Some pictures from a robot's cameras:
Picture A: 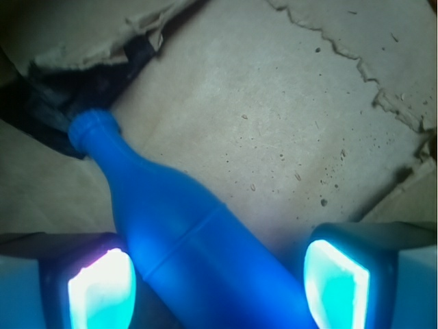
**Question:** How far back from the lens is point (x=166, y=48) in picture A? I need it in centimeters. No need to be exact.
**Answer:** ~9 cm

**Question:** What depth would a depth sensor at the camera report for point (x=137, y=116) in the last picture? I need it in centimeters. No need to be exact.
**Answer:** ~10 cm

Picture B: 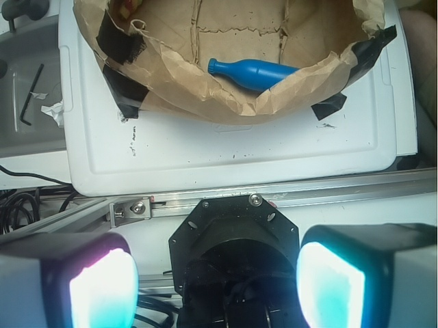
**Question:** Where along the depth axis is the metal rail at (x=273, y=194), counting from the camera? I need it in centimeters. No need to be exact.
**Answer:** ~31 cm

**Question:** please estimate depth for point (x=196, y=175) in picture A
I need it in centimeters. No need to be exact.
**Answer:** ~9 cm

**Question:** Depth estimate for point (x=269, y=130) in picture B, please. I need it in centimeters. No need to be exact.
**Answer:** ~31 cm

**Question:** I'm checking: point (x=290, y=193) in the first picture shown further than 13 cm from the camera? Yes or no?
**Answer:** No

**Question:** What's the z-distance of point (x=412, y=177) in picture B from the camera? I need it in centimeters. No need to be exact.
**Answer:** ~31 cm

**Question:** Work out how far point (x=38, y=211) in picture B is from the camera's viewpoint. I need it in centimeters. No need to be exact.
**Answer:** ~35 cm

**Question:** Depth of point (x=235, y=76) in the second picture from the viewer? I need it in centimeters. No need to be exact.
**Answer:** ~28 cm

